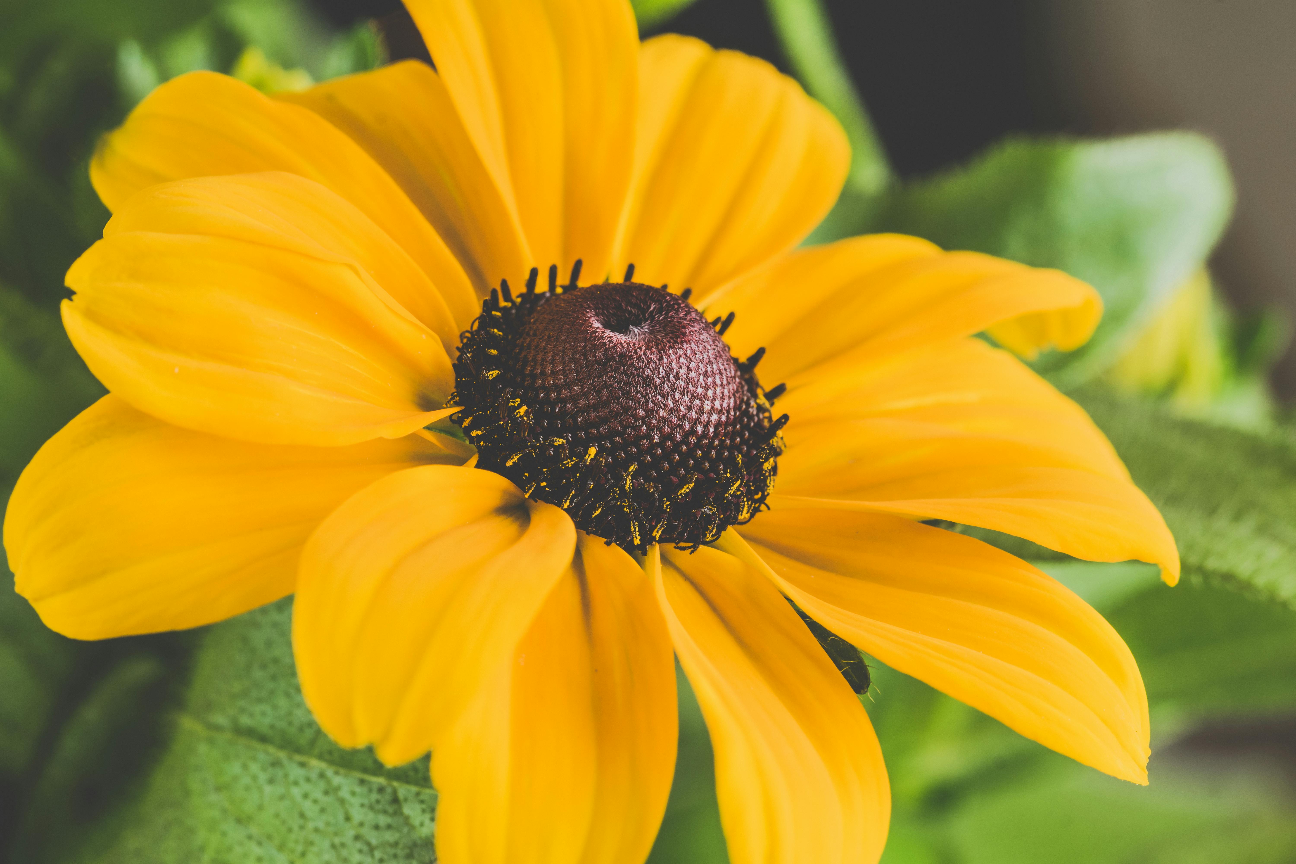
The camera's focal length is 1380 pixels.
Question: Which one is farther, camera-wise: the yellow petal @ 966,627 or the green leaf @ 1082,220?
Answer: The green leaf

Question: Are the camera and the spot at pixel 304,260 separated by more than 4.5 centimeters? Reply YES or NO.
Answer: YES

Question: Where along the depth axis is the black spiky floret @ 620,410, counting from the camera? Measure in centimetres.
Answer: 7.7 centimeters

Question: What's the depth of the spot at pixel 620,298 in this frame? Measure in centimetres.
Answer: 8.0 centimeters

Question: Camera distance of the spot at pixel 663,144? Measure in centimetres.
Answer: 9.1 centimeters

Question: Find the distance between the spot at pixel 993,384 and the camera. Measure in centimetres.
Answer: 8.9 centimeters

Question: What is the distance between the black spiky floret @ 620,410 and the green leaf @ 1082,220, measured point to point? Measure in centimetres.
Answer: 5.4 centimeters

Question: What is the true 3D distance from the spot at pixel 663,144 to the yellow petal @ 966,627? Measure in centimetres.
Answer: 3.8 centimeters

